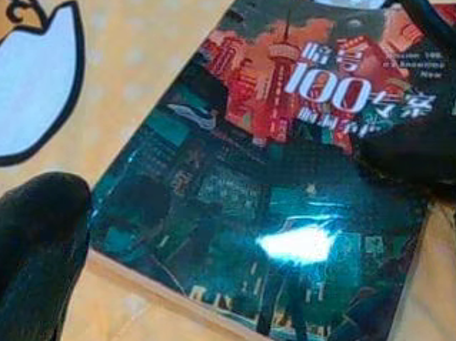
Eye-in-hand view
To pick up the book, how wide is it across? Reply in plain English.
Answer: 5.6 inches
